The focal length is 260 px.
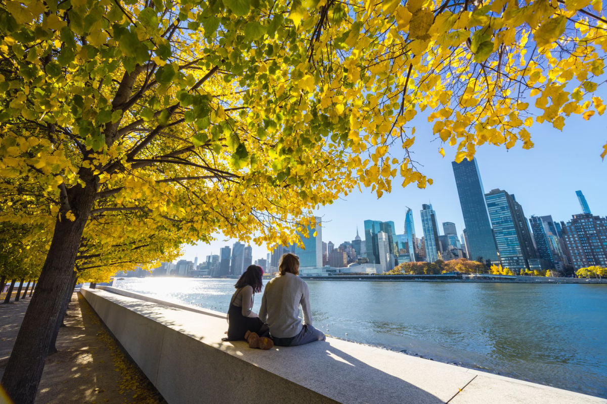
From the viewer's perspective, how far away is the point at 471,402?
1941 mm

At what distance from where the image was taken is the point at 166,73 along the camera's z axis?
180 cm

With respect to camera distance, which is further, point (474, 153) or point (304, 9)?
point (474, 153)

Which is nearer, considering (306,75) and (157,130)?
(306,75)

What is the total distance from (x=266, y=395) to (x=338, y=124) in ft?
8.74

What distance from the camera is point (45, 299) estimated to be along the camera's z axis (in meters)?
3.43

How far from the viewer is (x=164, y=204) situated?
4074 mm

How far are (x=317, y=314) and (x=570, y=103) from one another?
2240cm

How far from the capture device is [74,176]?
3467mm

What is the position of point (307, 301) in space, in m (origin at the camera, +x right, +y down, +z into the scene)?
(0.06, 1.46, 3.75)

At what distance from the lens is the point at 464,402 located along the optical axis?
194 cm

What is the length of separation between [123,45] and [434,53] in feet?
9.39

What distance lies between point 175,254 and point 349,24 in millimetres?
13566

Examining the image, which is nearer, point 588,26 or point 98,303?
point 588,26

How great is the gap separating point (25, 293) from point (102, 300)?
22.7 m

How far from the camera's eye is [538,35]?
4.20ft

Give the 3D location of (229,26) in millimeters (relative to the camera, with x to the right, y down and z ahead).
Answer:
(-567, -1349, 1957)

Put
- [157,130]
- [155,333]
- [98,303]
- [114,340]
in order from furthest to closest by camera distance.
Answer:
[98,303] > [114,340] > [155,333] > [157,130]

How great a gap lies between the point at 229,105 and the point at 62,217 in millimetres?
3057

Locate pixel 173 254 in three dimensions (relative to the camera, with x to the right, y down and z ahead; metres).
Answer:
(-6.58, 2.65, 12.96)

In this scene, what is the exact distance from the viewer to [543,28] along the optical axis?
1.27 m

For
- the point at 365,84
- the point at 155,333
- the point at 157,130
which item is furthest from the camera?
the point at 155,333

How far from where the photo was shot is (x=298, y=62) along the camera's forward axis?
2.41 meters
